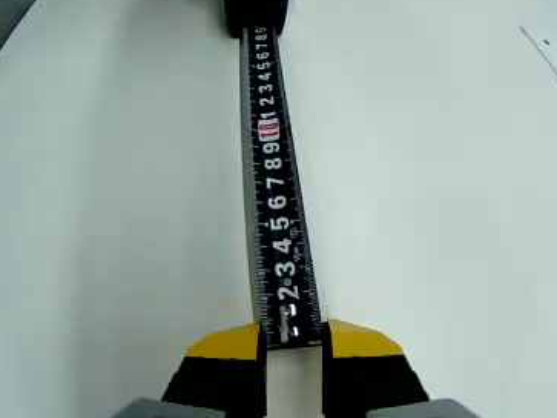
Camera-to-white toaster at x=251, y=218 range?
not in the image

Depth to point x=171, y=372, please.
12.6 centimetres

